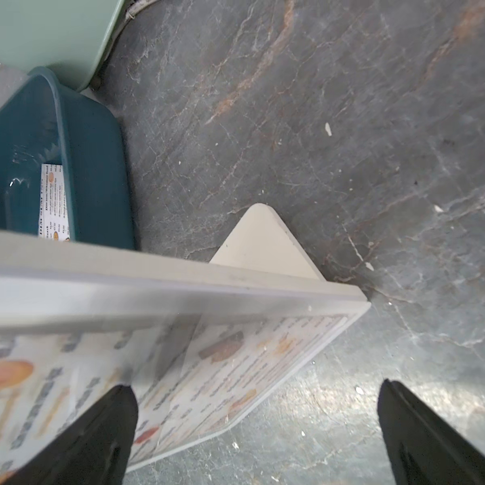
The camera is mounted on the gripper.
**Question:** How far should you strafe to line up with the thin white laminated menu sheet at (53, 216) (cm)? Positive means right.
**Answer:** -29

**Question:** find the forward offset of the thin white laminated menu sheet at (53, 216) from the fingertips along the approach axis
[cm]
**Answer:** 30

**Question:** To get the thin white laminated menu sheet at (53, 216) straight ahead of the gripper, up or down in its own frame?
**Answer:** down

